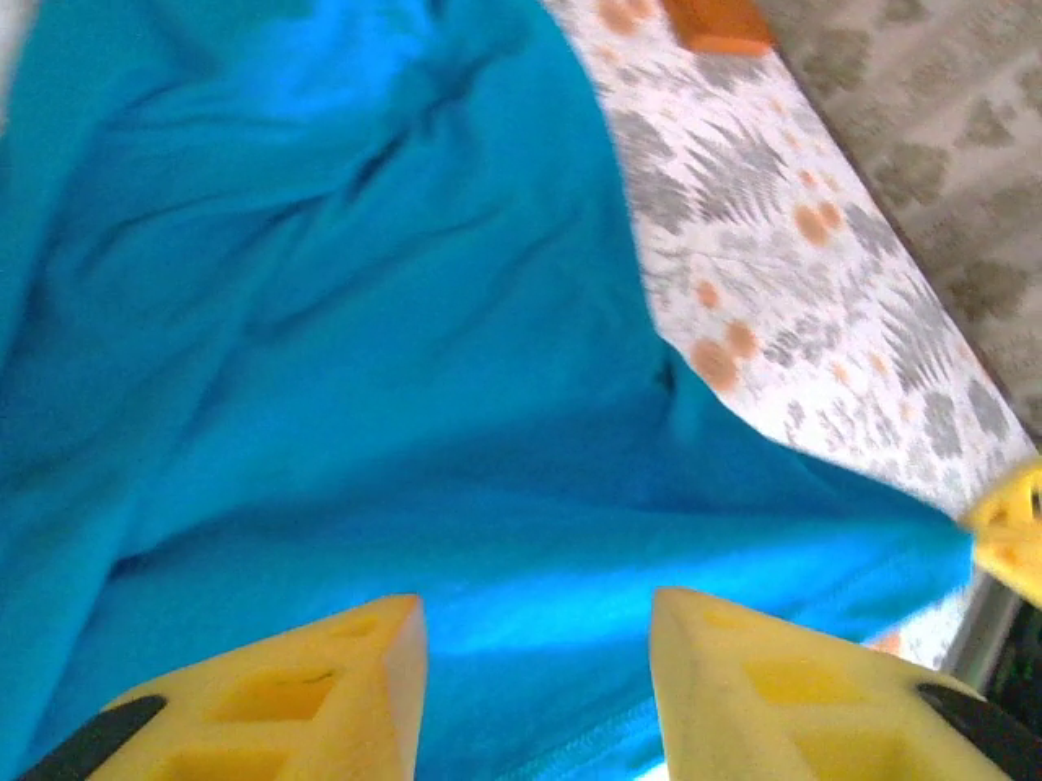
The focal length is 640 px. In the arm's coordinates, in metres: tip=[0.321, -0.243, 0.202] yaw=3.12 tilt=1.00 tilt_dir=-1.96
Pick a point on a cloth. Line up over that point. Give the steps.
Cloth: at (334, 357)
Going straight down, the gripper lands at: (305, 669)
Error right in the image ≈ -0.006 m (measured parallel to the ground, though from here the point appears right of the landing spot)
Error up in the image ≈ 0.128 m
Image right, in the arm's axes = (cos(yaw), sin(yaw)) = (cos(3.12), sin(3.12)) = (-1.000, 0.022)
Image up, in the arm's axes = (-sin(yaw), cos(yaw)) = (-0.022, -1.000)
Move = error right × image right + error up × image up = -0.006 × (-1.000, 0.022) + 0.128 × (-0.022, -1.000) = (0.003, -0.128) m
Target = tip + move = (0.321, -0.243) + (0.003, -0.128) = (0.324, -0.371) m
Length of the move = √(0.003² + (-0.128)²) = 0.128 m
Lined up to begin with (within 0.02 m)? 0.128 ≥ 0.02, so no
